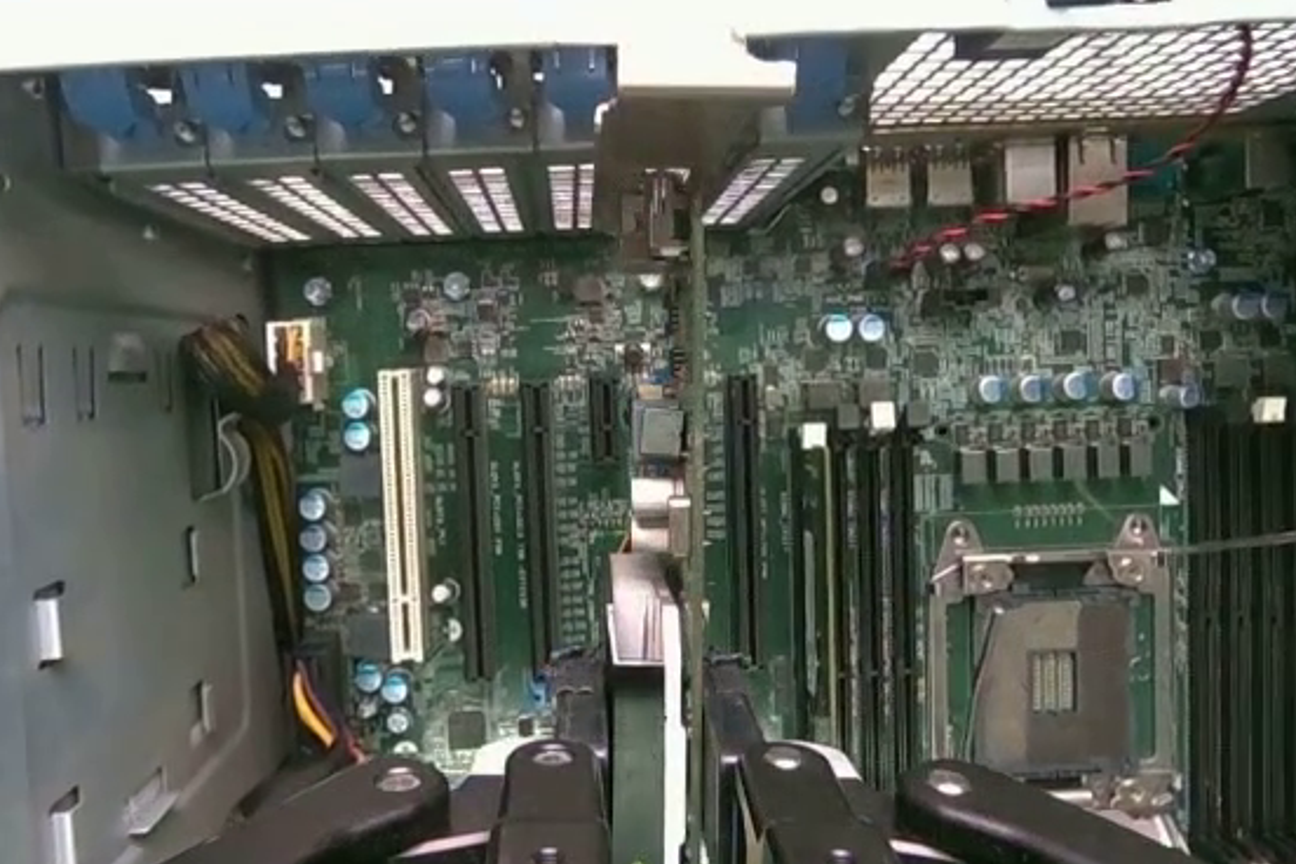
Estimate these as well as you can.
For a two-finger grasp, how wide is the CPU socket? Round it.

About 0.08 metres.

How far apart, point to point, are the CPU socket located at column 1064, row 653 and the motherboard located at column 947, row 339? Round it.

About 0.10 metres.

